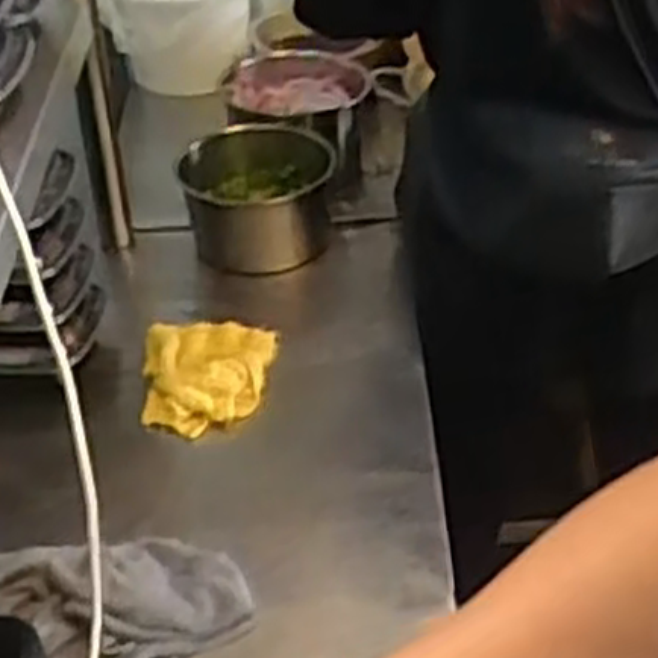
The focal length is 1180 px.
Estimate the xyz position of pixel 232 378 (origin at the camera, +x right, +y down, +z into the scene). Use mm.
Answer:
(-85, 44, 1068)

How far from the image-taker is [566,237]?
1036 millimetres

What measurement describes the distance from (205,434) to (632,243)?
1.329ft

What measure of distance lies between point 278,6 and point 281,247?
35.5 centimetres

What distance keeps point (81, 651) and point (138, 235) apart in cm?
51.7

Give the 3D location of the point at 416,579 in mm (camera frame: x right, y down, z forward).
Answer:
(69, 198, 925)

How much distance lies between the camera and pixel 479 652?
45.3 centimetres

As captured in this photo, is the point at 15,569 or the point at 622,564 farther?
the point at 15,569

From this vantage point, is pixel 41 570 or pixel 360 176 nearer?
pixel 41 570

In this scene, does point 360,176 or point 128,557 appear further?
point 360,176

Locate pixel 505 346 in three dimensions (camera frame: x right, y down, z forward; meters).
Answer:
(0.169, 0.017, 1.123)

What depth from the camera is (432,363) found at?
1.14 metres

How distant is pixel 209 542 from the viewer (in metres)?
0.94

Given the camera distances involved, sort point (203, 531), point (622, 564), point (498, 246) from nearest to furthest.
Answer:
point (622, 564), point (203, 531), point (498, 246)

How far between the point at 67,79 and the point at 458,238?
37.4 cm

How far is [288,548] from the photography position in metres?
0.95

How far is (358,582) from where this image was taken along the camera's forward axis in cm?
92.6

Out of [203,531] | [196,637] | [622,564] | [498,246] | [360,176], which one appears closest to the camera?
[622,564]

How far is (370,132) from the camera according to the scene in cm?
136.4

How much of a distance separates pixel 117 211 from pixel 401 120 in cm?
32.7

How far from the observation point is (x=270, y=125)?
123.5cm

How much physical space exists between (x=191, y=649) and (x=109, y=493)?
0.18 meters

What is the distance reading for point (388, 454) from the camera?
1.03m
